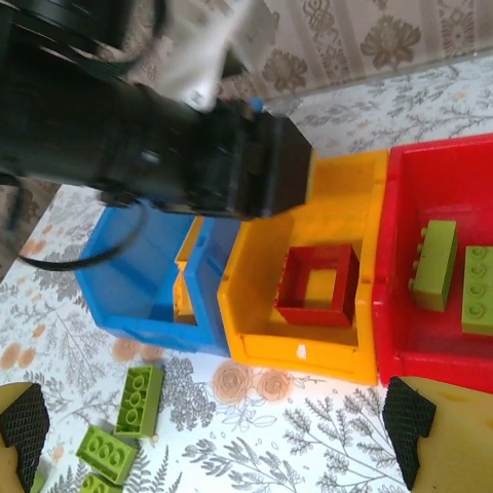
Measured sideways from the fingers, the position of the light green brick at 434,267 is 16.8 cm right.
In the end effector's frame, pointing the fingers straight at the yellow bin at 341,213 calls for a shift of 13.1 cm right and 6.7 cm down.
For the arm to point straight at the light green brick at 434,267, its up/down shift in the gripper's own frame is 6.8 cm down.
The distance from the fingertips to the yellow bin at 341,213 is 33.7 cm.
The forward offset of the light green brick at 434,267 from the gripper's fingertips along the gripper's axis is 19.2 cm.
